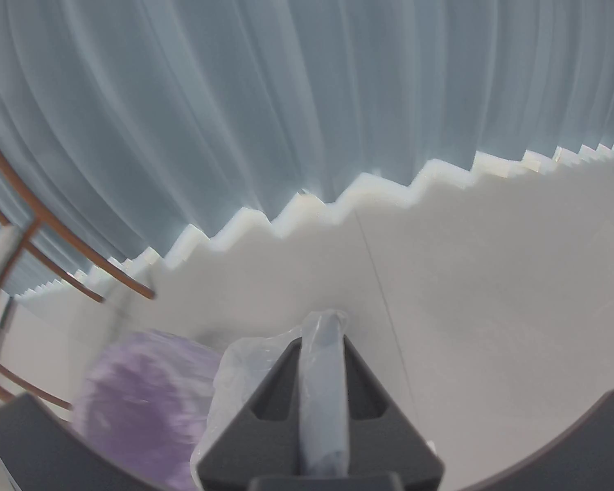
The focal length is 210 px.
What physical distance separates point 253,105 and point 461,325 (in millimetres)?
606

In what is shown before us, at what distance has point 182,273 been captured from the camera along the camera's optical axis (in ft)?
1.98

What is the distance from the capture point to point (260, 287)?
0.50 metres

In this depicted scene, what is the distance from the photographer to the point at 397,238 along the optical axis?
1.556 feet

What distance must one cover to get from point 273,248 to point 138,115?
45.6cm

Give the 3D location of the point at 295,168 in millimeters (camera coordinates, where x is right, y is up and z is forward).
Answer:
(-33, 206, 549)

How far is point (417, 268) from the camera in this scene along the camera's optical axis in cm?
41.6

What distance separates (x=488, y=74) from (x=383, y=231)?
0.47 meters

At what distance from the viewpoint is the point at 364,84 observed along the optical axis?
1.242 ft

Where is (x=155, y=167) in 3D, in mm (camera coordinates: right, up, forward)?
(-354, 173, 411)

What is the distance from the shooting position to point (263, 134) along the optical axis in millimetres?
440

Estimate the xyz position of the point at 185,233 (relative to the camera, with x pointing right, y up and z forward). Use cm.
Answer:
(-42.2, 3.5, 67.8)

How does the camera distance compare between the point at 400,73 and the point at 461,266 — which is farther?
the point at 461,266

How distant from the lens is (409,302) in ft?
1.25

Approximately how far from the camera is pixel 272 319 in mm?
445

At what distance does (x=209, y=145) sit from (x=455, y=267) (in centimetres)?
64.9

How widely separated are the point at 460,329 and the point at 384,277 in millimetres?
182

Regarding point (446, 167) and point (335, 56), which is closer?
point (335, 56)

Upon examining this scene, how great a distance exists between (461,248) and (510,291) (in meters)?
0.14

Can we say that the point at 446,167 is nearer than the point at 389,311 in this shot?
No

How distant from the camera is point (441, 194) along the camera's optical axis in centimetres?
51.1
